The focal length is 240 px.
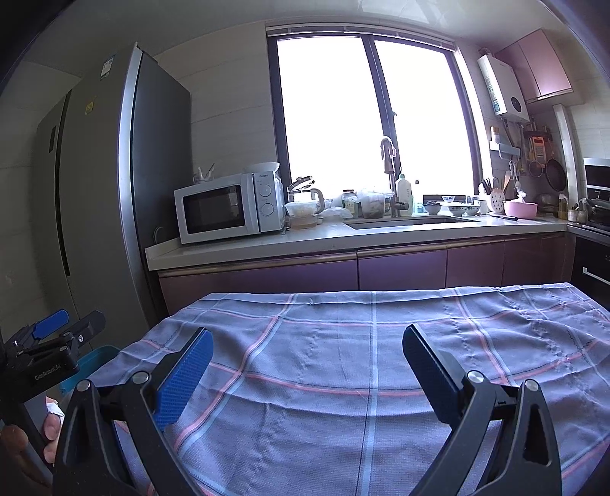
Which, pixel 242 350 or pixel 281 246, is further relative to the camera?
pixel 281 246

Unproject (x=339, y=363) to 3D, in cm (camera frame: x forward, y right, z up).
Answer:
(28.1, 4.1, -12.8)

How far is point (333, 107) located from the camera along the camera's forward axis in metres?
1.202

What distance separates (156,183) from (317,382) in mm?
989

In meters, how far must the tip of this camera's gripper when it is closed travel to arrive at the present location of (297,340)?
0.228

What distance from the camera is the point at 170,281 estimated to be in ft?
2.465

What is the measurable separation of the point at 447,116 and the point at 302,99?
1.030 m

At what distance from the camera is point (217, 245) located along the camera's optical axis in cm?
82.3

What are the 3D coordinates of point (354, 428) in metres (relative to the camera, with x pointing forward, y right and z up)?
(0.178, 0.045, -0.155)

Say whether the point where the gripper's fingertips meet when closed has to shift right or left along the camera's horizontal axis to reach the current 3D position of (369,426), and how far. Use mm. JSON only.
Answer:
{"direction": "right", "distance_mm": 58}

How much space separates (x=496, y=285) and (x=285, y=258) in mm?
881

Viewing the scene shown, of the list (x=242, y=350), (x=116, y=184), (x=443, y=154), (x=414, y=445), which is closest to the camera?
(x=414, y=445)

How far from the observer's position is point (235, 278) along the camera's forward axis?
2.441ft

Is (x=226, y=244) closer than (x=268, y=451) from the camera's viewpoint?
No

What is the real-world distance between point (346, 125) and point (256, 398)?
56.82 inches

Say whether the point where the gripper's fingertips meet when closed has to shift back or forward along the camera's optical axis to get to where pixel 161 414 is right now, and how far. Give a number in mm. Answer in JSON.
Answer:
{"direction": "back", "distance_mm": 71}

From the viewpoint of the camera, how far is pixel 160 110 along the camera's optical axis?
0.757m

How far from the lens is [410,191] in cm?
114.4

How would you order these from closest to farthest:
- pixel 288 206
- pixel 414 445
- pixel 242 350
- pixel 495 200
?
pixel 414 445 → pixel 242 350 → pixel 288 206 → pixel 495 200

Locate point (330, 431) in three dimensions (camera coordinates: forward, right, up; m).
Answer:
(0.179, 0.022, -0.158)

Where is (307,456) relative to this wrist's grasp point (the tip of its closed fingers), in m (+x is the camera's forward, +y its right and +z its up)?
(0.023, 0.000, -0.130)

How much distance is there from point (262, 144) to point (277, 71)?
21.53 inches

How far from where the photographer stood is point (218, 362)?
29.6 centimetres

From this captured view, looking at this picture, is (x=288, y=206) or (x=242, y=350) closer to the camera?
(x=242, y=350)

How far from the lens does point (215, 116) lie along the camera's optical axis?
1099 mm

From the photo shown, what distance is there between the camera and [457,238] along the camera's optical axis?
713 millimetres

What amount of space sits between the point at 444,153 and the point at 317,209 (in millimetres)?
1062
